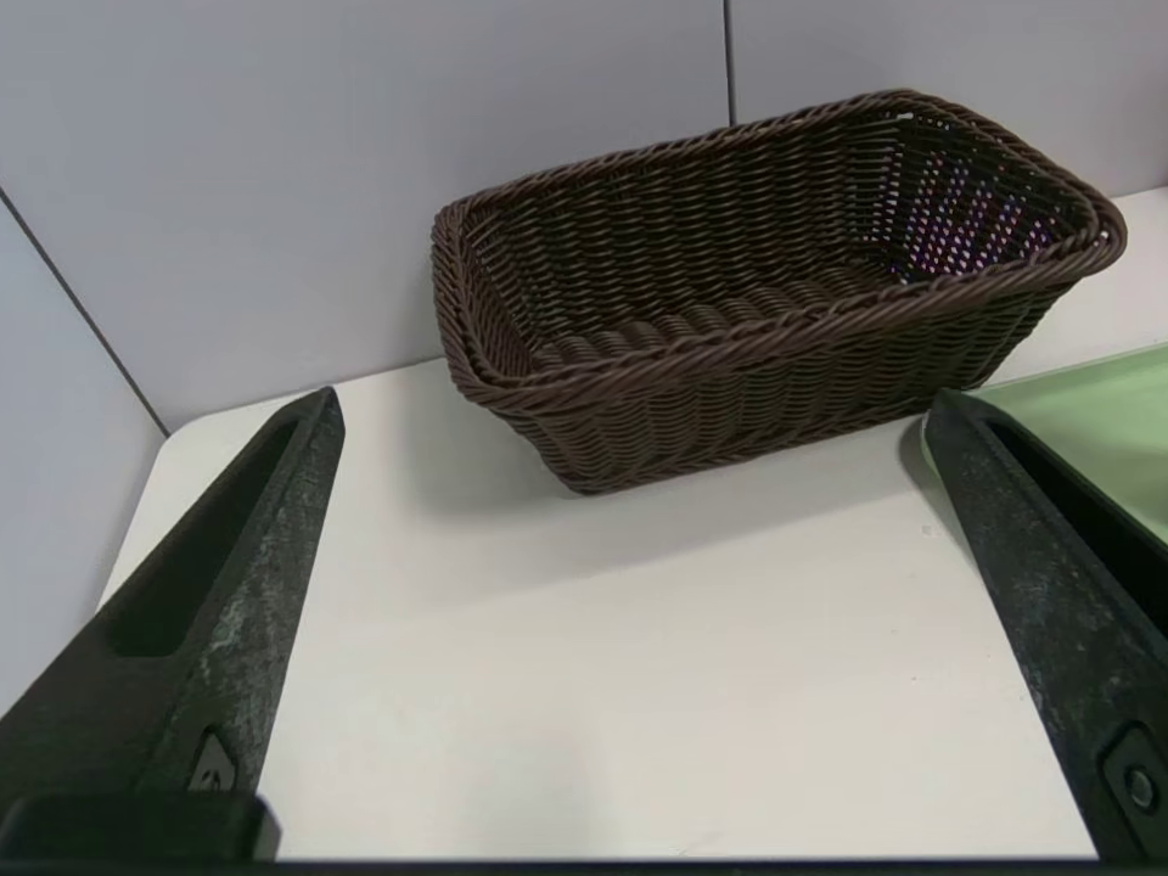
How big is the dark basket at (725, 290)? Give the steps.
True size ≈ 29.2 cm
Opposite edges: (448, 360), (1113, 206)
Apparent size = √((1113 - 448)² + (360 - 206)²) = 683 px
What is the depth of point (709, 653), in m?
0.322
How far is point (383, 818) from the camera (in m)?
0.298
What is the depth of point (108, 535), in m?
0.452
